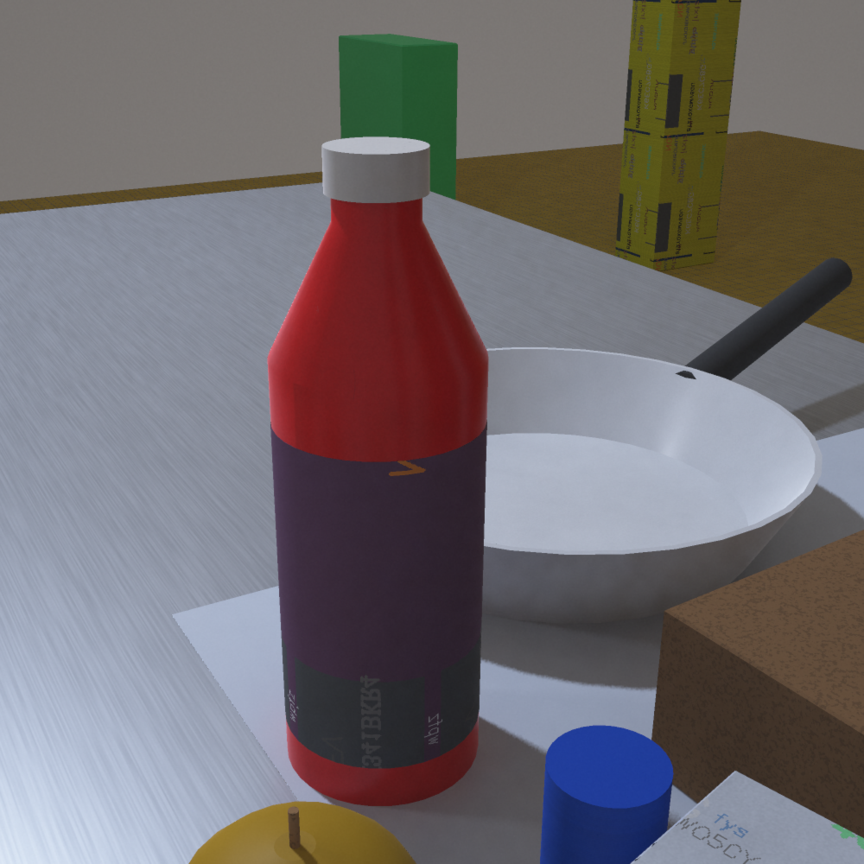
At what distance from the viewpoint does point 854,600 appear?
1.208ft

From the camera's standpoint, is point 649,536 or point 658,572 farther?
point 649,536

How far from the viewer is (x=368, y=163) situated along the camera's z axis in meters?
0.31

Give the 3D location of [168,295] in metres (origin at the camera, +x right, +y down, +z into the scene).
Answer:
(-0.205, -0.106, 0.900)

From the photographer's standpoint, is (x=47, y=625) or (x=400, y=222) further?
(x=47, y=625)

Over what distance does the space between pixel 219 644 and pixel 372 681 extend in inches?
4.81

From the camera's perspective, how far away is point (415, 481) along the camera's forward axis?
0.33 metres

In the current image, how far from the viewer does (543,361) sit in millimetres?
646

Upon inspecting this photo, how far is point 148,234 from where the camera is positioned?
42.82 inches

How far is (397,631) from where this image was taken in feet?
1.13

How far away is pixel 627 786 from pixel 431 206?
1005mm

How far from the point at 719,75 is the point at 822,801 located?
3.44 m

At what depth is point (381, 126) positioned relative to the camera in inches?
142.90

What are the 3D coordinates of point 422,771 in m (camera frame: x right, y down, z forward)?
(-0.003, 0.108, 0.367)

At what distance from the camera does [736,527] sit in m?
0.54

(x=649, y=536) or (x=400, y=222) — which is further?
(x=649, y=536)

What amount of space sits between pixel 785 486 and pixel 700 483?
63 mm

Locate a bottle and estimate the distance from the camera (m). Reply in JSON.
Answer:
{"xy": [379, 492], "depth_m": 0.325}
